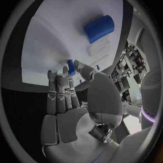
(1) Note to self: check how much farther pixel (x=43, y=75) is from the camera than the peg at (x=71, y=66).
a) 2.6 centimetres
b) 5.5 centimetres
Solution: a
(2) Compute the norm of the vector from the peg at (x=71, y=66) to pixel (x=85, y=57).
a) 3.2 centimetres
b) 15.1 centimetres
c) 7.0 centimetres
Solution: c
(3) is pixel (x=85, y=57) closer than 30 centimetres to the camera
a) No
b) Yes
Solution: b
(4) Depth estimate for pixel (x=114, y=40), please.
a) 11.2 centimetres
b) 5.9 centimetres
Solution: a
